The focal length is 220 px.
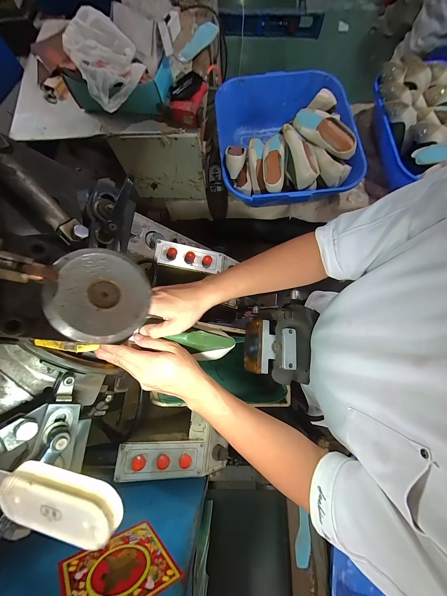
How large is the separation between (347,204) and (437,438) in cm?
95.2

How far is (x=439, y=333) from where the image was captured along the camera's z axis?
21.9 cm

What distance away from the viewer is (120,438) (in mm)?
714

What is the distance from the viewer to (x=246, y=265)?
1.216 feet

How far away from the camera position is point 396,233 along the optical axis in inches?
10.92

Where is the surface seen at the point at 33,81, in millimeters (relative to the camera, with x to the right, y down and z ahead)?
(-647, -738, 741)

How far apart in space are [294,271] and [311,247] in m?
0.049

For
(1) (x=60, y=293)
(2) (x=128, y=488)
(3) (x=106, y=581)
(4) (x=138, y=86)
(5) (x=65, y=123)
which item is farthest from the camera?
(5) (x=65, y=123)

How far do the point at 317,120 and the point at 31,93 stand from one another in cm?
96.6

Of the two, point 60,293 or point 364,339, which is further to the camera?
point 364,339

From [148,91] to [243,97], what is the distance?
1.553 feet

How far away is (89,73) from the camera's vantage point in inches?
22.26

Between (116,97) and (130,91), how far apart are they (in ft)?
0.152

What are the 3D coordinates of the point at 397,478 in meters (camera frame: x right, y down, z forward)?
(0.180, 0.187, 0.226)

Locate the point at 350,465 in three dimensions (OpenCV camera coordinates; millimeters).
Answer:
(178, 235, 306)

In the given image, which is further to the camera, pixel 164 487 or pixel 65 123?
pixel 65 123

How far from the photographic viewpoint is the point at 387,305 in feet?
0.914

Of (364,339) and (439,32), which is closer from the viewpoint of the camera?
(364,339)

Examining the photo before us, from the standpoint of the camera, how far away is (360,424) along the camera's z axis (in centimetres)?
30.0

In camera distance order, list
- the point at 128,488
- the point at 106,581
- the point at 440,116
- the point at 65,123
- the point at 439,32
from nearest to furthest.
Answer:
the point at 106,581, the point at 128,488, the point at 65,123, the point at 440,116, the point at 439,32

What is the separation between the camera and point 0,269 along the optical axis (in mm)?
80

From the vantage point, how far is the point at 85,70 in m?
0.562

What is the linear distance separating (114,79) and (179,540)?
3.582 ft
